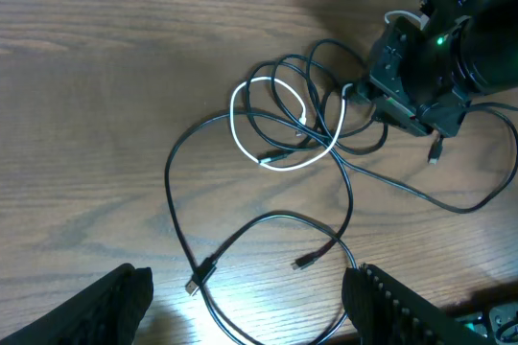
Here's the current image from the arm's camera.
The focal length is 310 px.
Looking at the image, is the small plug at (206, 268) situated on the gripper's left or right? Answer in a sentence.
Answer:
For alignment with the small plug at (206, 268), the direction of travel is left.
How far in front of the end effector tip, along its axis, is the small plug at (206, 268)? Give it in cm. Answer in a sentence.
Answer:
Only counting the approach direction, the small plug at (206, 268) is forward of the fingertip plane by 19.4cm.
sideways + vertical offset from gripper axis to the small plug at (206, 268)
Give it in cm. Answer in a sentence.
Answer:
The in-plane displacement from the gripper axis to the small plug at (206, 268) amounts to 4.7cm to the left and 17.6cm down.
